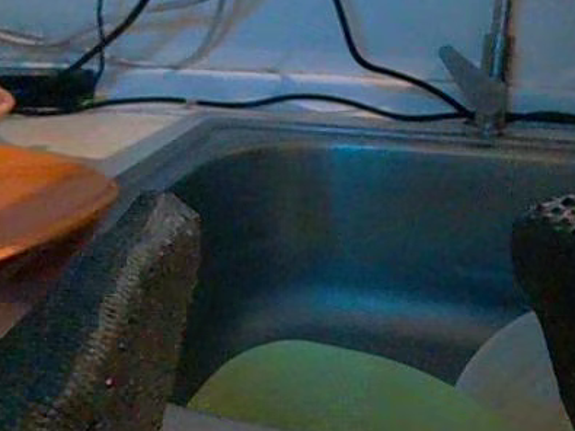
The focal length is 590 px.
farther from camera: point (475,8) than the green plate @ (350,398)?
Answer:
Yes
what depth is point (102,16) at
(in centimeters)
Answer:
58.9cm
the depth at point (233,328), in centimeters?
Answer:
48.5cm
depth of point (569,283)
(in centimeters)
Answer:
8.4cm
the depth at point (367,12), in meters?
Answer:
0.541m
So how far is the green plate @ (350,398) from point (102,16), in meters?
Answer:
0.436m
